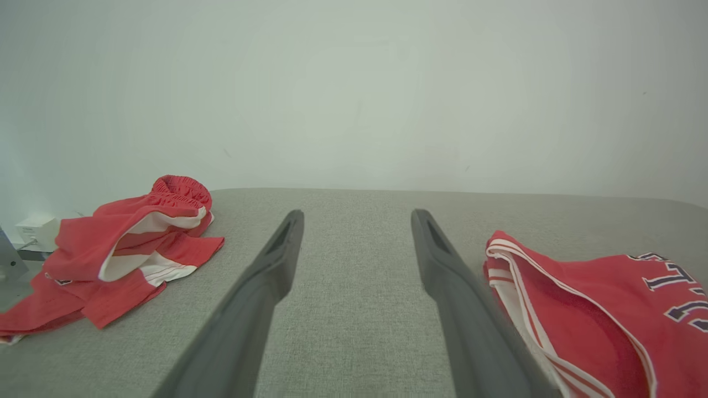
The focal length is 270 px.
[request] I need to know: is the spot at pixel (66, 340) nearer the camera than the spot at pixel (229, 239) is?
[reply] Yes
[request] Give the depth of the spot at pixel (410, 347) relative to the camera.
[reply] 21.2 cm
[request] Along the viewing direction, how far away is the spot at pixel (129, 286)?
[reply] 23.8 cm
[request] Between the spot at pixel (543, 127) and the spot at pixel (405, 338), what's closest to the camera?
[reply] The spot at pixel (405, 338)
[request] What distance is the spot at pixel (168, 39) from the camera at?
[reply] 52.2 cm
